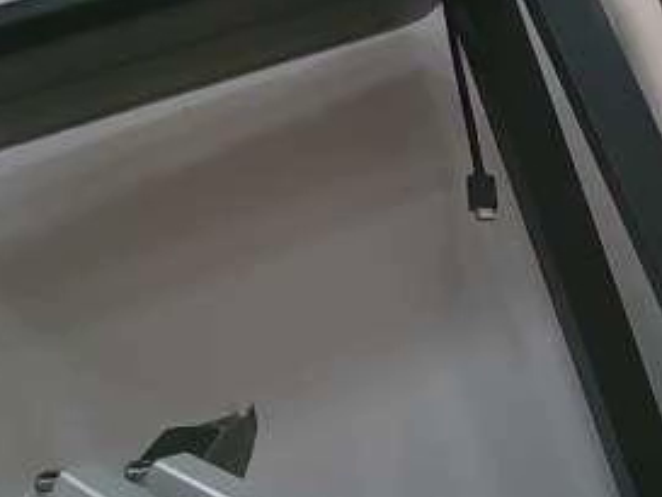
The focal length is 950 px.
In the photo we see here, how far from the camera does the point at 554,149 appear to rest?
2.337 ft

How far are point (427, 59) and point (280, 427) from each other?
337mm

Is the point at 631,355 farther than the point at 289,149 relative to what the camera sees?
No

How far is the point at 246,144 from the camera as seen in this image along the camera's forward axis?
0.797 metres

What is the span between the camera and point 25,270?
2.559 ft

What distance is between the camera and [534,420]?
0.827 m

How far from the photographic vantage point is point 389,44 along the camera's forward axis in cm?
81.1

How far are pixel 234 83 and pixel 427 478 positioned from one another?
37.3 centimetres

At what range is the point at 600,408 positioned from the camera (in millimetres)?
729

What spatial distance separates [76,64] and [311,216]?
295 mm

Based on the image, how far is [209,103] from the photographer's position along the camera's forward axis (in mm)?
794

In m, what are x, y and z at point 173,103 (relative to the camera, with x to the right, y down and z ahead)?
(-0.126, -0.120, 0.790)

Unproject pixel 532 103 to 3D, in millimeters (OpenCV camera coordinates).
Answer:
(155, -112, 711)

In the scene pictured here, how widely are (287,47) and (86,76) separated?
0.163m

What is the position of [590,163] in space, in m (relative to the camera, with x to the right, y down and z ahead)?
(0.207, -0.068, 0.735)

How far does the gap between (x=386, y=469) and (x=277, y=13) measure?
0.412 metres

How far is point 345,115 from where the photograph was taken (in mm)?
806

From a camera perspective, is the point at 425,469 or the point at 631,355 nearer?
the point at 631,355

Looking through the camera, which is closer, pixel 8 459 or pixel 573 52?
pixel 573 52

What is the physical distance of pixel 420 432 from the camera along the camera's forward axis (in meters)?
0.816

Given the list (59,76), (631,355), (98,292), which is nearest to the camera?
(59,76)

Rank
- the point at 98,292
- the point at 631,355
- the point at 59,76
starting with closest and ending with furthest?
1. the point at 59,76
2. the point at 631,355
3. the point at 98,292

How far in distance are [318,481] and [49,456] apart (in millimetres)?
215
